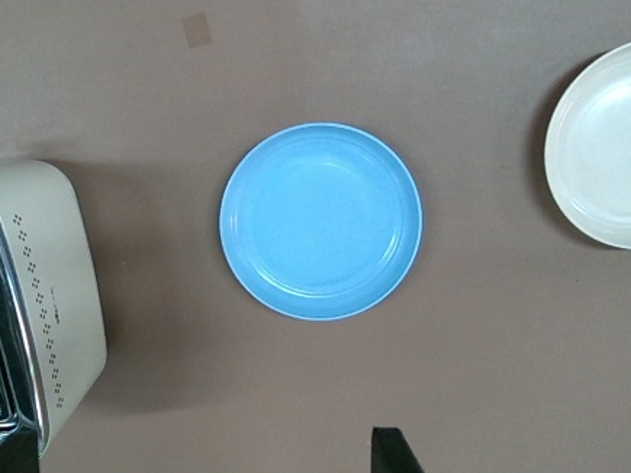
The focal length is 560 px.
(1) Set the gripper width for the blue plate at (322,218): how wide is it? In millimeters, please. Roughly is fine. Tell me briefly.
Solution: About 200 mm.
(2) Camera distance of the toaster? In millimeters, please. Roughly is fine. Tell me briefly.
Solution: I'd estimate 465 mm.
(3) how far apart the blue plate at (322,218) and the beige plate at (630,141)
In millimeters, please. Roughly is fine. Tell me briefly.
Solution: Looks like 299 mm.
